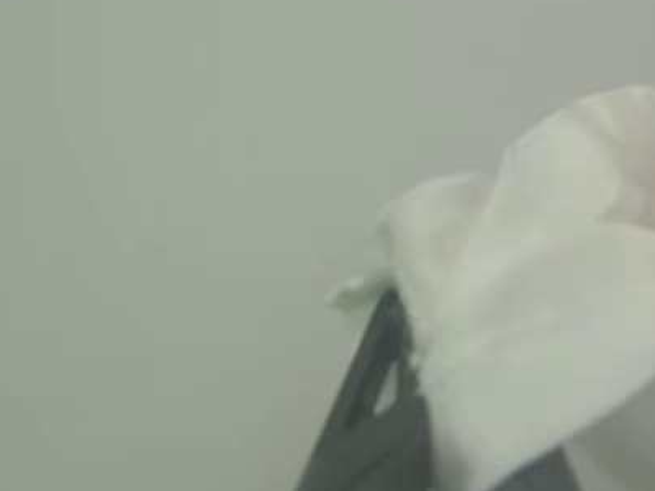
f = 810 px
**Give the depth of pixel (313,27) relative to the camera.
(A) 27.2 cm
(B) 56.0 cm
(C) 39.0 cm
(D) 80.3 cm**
(A) 27.2 cm

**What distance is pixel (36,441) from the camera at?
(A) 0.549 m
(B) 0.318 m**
(B) 0.318 m

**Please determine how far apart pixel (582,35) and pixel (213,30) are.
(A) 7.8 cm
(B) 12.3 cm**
(B) 12.3 cm

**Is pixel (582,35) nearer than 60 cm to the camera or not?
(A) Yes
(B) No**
(A) Yes

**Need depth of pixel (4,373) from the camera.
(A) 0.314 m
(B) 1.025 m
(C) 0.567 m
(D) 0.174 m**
(A) 0.314 m

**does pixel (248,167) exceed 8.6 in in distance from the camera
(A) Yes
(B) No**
(A) Yes

